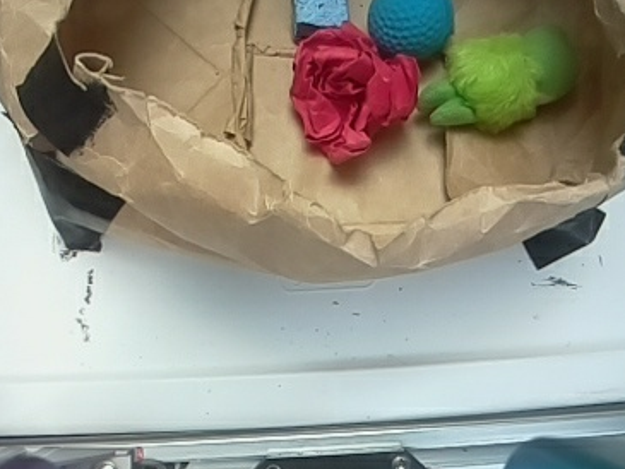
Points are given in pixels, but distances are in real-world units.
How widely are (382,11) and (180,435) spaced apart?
0.741 ft

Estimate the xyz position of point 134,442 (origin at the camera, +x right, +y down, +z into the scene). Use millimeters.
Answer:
(-87, 102, 264)

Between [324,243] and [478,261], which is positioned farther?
[478,261]

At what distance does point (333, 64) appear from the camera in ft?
0.861

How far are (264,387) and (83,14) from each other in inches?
8.46

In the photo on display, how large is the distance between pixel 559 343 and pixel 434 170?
10.7 centimetres

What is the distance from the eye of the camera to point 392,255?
158 mm

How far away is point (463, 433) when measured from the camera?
0.908 ft

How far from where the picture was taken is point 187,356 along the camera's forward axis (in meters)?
0.274

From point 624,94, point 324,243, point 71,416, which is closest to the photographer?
point 324,243

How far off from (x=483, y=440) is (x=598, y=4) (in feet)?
0.649

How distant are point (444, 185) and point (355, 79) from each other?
7.2cm

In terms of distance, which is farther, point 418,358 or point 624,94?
point 418,358

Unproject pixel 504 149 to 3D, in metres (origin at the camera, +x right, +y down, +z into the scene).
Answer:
(0.095, -0.042, 0.291)

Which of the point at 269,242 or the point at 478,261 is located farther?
the point at 478,261

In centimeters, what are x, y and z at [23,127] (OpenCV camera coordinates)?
(-9.2, -3.5, 17.6)

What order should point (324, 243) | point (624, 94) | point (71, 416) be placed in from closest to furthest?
1. point (324, 243)
2. point (624, 94)
3. point (71, 416)

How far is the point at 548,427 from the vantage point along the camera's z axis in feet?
0.916

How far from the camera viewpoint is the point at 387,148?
0.294 m

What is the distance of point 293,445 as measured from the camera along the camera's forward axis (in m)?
0.268

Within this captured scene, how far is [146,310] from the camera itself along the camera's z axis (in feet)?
0.907

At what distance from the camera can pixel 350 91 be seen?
26.2cm
